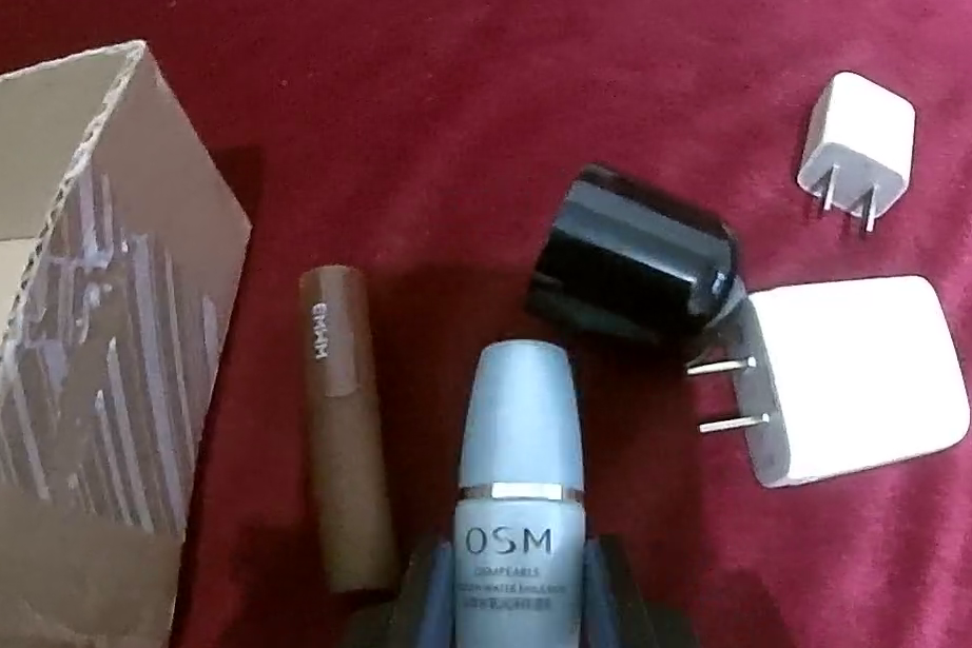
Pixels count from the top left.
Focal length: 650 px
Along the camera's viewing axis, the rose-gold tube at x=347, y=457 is 13.2 centimetres out.
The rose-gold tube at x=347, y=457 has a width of 1.5 centimetres.
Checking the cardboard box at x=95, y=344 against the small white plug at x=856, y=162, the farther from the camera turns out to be the small white plug.
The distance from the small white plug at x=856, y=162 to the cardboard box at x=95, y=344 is 17.7 centimetres.
